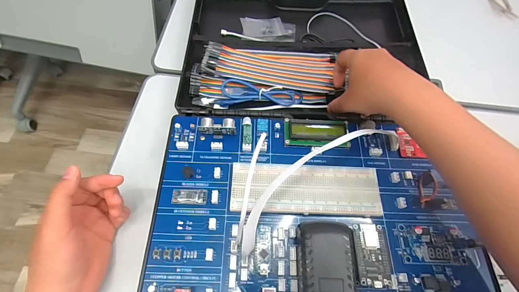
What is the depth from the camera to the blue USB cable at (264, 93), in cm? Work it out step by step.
Edge pixels: (216, 100), (302, 100)
Actual size parallel to the image plane: about 12.3 cm
Apparent size = 302 - 216 = 86 px
Focal length: about 280 px
Depth = focal length * actual size / apparent size = 280 * 12.3 / 86 = 40.0 cm
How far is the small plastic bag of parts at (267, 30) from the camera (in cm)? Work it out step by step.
Edge pixels: (241, 27), (295, 29)
Actual size parallel to the image plane: about 9.2 cm
Apparent size = sqrt((295 - 241)^2 + (29 - 27)^2) = 54 px
Depth = focal length * actual size / apparent size = 280 * 9.2 / 54 = 47.7 cm
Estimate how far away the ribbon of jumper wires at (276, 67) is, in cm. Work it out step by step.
Edge pixels: (201, 61), (333, 75)
Actual size parallel to the image plane: about 19.6 cm
Apparent size = sqrt((333 - 201)^2 + (75 - 61)^2) = 133 px
Depth = focal length * actual size / apparent size = 280 * 19.6 / 133 = 41.3 cm
